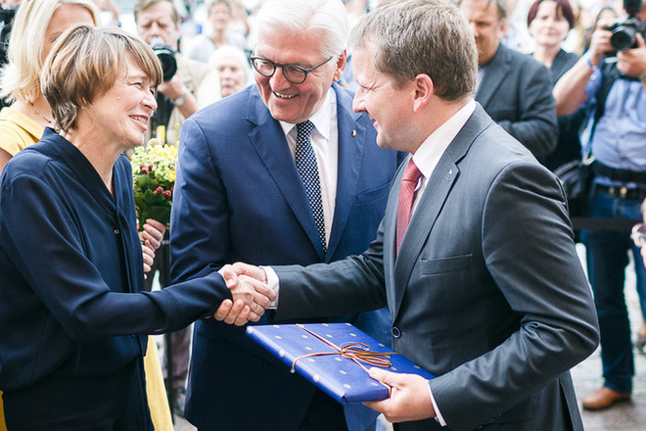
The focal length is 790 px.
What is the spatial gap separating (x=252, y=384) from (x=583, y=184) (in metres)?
3.03

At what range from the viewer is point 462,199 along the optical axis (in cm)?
189

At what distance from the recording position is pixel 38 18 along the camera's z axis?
2953 mm

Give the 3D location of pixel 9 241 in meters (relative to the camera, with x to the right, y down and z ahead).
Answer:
(-0.84, 0.07, 2.08)

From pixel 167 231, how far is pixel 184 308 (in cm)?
216

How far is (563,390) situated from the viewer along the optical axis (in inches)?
80.8

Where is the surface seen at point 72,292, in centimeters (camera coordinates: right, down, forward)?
(-65, 20, 203)

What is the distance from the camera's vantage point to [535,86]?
4.57m

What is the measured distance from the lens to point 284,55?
2354 mm

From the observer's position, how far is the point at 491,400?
1808 millimetres

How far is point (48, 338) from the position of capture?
214 cm

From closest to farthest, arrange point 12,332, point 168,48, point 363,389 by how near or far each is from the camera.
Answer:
point 363,389
point 12,332
point 168,48

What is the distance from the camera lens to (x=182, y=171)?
243 cm

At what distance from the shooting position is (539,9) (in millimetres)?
5602

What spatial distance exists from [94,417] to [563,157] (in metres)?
3.76

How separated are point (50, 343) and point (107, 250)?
0.30m

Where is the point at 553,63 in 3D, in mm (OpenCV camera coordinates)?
(1573, -1040, 5466)

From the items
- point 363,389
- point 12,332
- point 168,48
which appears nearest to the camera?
point 363,389

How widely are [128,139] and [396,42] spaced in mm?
815

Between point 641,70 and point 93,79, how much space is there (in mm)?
3155

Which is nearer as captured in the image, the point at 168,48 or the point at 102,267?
the point at 102,267

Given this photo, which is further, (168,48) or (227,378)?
(168,48)
